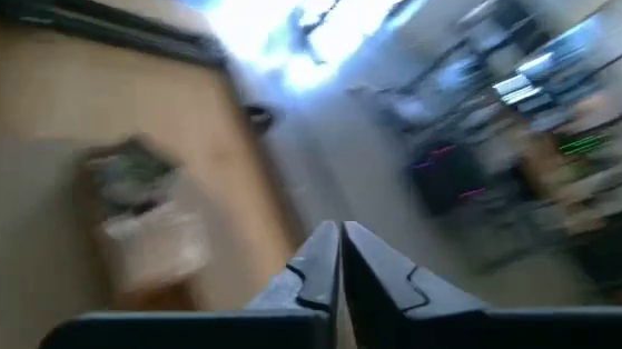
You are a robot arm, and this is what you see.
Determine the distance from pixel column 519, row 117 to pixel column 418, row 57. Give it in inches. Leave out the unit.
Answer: 62.7
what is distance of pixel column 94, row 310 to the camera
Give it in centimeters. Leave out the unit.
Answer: 34.6
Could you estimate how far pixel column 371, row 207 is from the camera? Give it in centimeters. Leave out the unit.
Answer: 250.4
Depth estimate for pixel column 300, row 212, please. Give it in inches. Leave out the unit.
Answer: 23.6
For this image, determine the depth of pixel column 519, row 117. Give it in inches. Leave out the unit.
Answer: 123.7
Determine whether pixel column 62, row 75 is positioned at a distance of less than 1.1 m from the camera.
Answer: Yes.
